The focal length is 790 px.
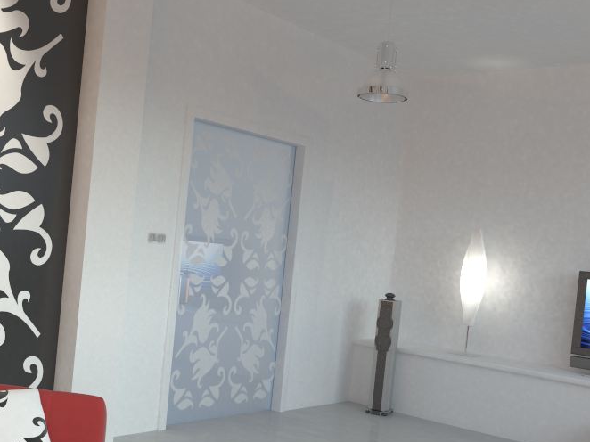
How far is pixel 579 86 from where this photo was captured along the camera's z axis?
7672 mm

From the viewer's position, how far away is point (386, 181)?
335 inches

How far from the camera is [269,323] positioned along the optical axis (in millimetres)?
7231

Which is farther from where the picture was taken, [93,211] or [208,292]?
[208,292]

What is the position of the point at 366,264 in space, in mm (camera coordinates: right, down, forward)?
(747, 455, 8298)

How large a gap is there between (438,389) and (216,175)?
3018 mm

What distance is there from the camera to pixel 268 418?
6.92 meters

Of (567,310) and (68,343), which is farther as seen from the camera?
(567,310)

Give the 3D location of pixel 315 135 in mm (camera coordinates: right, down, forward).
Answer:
(183, -800, 7471)

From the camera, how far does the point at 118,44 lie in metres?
5.36

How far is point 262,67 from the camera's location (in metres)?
6.84

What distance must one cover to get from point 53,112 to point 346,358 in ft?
13.7

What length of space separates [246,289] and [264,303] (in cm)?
29

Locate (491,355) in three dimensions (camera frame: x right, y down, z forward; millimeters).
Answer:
(1955, 1340, 7926)

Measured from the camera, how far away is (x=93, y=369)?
530 cm

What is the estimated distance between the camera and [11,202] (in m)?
4.98

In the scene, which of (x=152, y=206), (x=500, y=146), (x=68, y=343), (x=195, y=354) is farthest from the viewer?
(x=500, y=146)

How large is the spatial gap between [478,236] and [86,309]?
13.4 feet

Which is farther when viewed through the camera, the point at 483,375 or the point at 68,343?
the point at 483,375

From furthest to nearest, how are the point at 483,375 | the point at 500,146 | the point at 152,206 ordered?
the point at 500,146
the point at 483,375
the point at 152,206

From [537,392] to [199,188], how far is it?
3.46m

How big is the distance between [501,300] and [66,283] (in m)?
4.47

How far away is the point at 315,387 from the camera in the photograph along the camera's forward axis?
7.71m
